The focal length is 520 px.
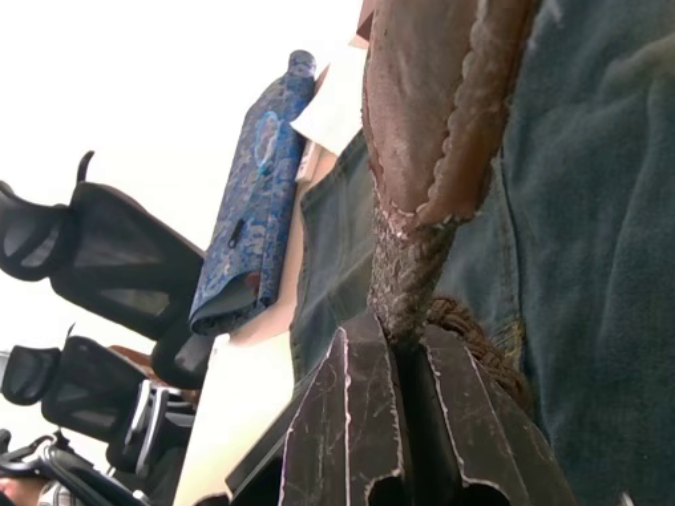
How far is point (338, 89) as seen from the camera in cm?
59.1

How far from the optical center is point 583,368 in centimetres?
19.4

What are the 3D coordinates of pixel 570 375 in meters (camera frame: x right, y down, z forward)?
(0.091, 0.048, 0.198)

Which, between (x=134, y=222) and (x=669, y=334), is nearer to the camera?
(x=669, y=334)

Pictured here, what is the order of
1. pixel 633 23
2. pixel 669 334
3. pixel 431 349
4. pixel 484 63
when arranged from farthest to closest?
pixel 633 23, pixel 669 334, pixel 431 349, pixel 484 63

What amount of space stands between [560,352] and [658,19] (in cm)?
14.8

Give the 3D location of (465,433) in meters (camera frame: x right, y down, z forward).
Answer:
(0.016, 0.022, 0.062)

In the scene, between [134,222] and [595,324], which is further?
[134,222]

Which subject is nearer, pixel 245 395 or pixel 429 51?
pixel 429 51

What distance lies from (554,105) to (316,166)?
14.12 inches

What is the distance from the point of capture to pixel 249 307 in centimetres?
61.6

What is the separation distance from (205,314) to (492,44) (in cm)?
62.7

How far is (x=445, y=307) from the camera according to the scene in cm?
12.0

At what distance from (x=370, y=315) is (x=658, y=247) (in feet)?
0.493

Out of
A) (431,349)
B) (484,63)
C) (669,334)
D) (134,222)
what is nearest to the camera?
(484,63)

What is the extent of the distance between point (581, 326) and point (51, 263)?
1.182 meters

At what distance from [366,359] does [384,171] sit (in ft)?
0.084

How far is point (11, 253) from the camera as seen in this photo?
1.112 metres

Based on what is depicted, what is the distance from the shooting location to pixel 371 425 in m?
0.061

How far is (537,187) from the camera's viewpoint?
248mm

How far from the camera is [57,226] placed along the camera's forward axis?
1.109 m

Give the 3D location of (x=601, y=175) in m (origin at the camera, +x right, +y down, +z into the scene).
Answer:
(0.111, -0.032, 0.216)

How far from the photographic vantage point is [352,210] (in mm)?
459
